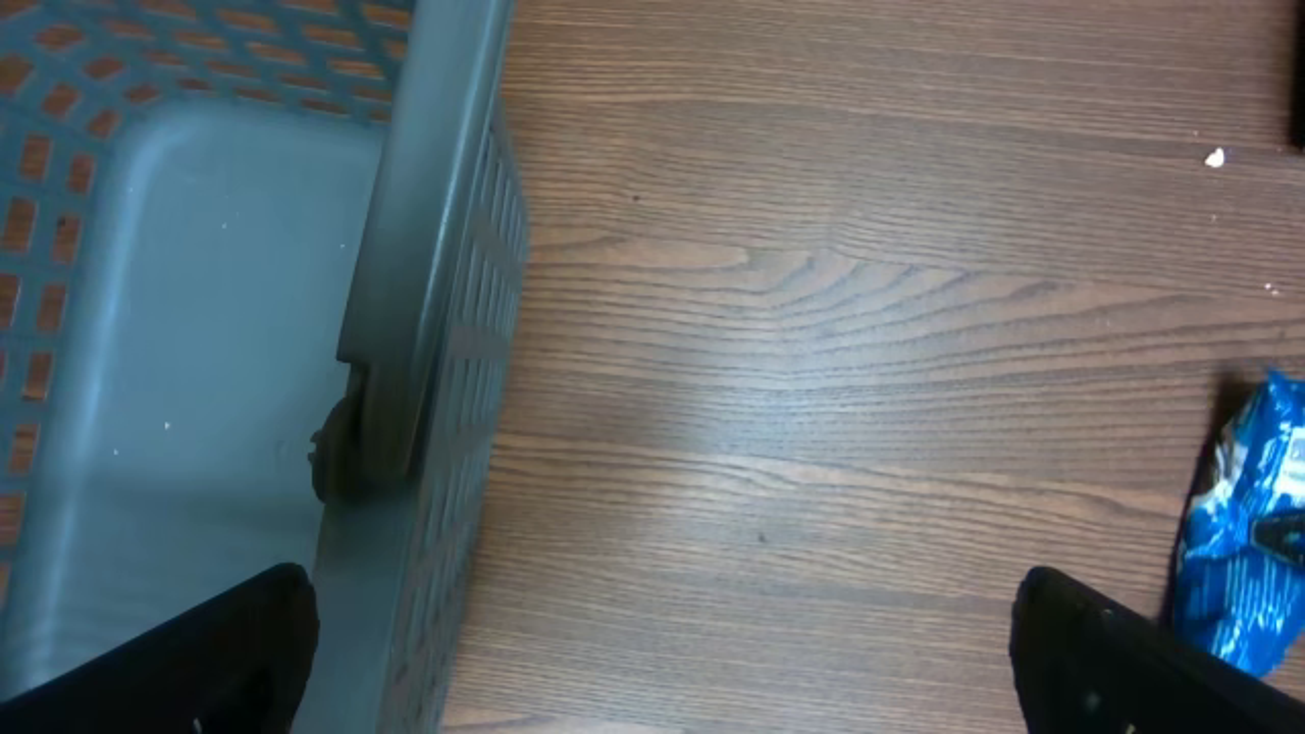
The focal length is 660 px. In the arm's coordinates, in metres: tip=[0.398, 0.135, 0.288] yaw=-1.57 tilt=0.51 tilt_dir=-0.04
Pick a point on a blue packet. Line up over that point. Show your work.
Blue packet: at (1238, 573)
Going straight down, the gripper lands at: (644, 451)
Offset right in the image ≈ 0.343 m
Offset up in the image ≈ -0.067 m
Image right, in the arm's axes = (cos(yaw), sin(yaw)) = (cos(-1.57), sin(-1.57)) = (0.001, -1.000)
Image up, in the arm's axes = (-sin(yaw), cos(yaw)) = (1.000, 0.001)
Move = offset right * image right + offset up * image up = 0.343 * (0.001, -1.000) + (-0.067) * (1.000, 0.001) = (-0.067, -0.343) m
Target = tip + move = (0.398, 0.135) + (-0.067, -0.343) = (0.331, -0.208) m
Distance to move = sqrt((-0.067)^2 + (-0.343)^2) = 0.349 m
Lined up already (within 0.02 m)? 0.349 >= 0.02, so no
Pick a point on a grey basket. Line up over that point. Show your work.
Grey basket: at (259, 186)
Going straight down, the gripper lands at: (644, 451)
Offset right in the image ≈ -0.228 m
Offset up in the image ≈ 0.154 m
Image right, in the arm's axes = (cos(yaw), sin(yaw)) = (cos(-1.57), sin(-1.57)) = (0.001, -1.000)
Image up, in the arm's axes = (-sin(yaw), cos(yaw)) = (1.000, 0.001)
Move = offset right * image right + offset up * image up = -0.228 * (0.001, -1.000) + 0.154 * (1.000, 0.001) = (0.154, 0.228) m
Target = tip + move = (0.398, 0.135) + (0.154, 0.228) = (0.552, 0.363) m
Distance to move = sqrt(0.154^2 + 0.228^2) = 0.275 m
Lined up already (within 0.02 m)? 0.275 >= 0.02, so no
